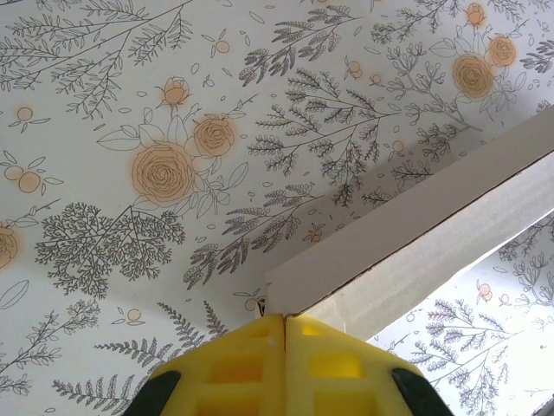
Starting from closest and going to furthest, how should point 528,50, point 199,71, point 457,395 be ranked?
point 199,71, point 457,395, point 528,50

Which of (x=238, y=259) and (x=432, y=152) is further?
(x=432, y=152)

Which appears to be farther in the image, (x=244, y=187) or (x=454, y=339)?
(x=454, y=339)

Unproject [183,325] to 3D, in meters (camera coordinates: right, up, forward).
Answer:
(-0.062, -0.074, 0.214)

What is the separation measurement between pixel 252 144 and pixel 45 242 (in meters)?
0.142

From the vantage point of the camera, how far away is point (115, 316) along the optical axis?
20.6 centimetres

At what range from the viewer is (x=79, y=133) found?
211mm

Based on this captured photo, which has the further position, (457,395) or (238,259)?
(457,395)

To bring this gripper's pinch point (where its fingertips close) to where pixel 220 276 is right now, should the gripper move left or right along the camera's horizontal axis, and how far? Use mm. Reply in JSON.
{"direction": "left", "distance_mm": 41}

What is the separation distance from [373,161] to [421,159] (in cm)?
4.1

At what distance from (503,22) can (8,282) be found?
1.383 ft

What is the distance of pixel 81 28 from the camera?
216mm

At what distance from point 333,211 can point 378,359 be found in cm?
18.0

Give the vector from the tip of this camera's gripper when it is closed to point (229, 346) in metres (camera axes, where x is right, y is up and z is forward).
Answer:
(-0.013, 0.004, -0.020)

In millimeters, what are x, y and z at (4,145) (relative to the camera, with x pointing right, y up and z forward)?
(-166, 38, 201)

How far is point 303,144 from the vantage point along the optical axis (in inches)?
9.55

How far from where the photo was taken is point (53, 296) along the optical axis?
200 millimetres

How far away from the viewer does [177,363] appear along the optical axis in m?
0.067

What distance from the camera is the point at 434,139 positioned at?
0.267 m

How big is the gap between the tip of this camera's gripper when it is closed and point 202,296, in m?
0.137

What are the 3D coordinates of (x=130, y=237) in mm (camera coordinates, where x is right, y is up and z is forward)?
(-94, -18, 212)

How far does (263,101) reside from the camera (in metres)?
0.239

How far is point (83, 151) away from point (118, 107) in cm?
3.6

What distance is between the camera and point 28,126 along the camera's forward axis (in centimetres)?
20.5

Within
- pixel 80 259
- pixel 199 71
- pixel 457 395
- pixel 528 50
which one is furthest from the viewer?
pixel 528 50

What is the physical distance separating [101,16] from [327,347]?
25.0cm

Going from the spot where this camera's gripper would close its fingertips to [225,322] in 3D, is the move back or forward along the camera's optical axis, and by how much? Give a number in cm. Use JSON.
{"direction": "forward", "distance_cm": 12.6}
